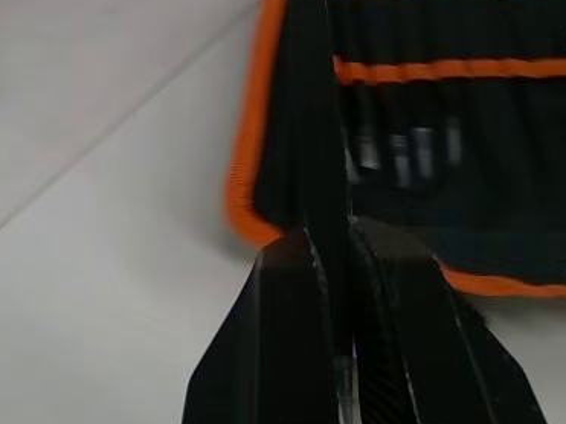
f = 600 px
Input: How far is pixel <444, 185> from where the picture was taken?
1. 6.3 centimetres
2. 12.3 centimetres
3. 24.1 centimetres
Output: 3. 24.1 centimetres
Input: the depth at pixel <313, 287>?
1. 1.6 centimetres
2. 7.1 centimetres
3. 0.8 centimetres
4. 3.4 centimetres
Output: 2. 7.1 centimetres
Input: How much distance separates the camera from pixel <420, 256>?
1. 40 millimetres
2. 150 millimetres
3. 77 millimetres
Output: 3. 77 millimetres
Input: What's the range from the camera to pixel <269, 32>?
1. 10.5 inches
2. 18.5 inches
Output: 1. 10.5 inches
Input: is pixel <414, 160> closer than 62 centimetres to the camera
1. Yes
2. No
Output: 1. Yes
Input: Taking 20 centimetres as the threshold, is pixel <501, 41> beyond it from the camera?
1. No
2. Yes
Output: 2. Yes
